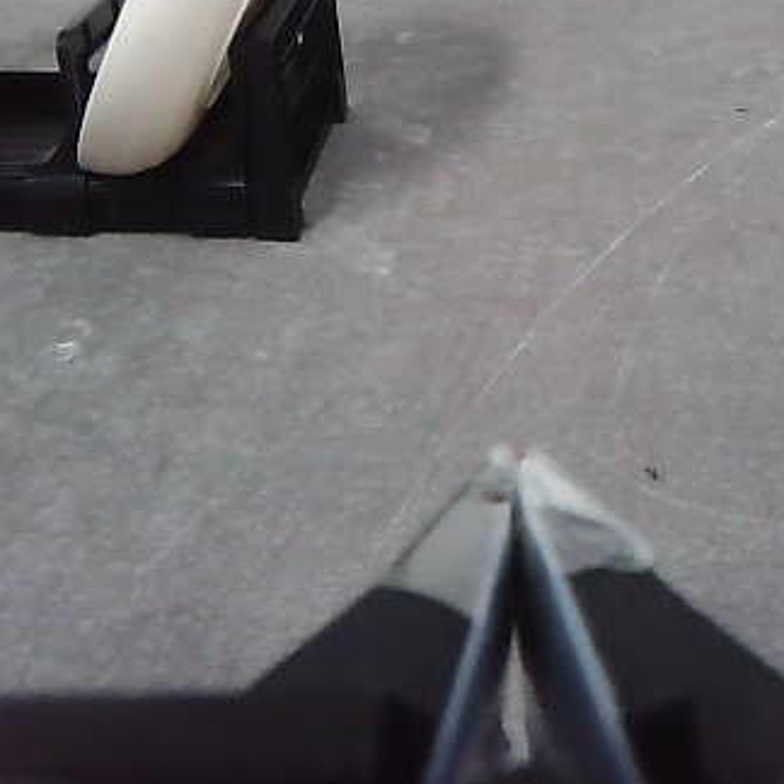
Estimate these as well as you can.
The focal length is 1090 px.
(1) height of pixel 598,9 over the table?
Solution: Its height is 0.000 m.
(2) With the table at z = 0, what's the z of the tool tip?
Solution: The tips are 0.120 m up.
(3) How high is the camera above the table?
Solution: The camera is at 0.215 m.
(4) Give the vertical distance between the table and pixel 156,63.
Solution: Its height is 0.084 m.
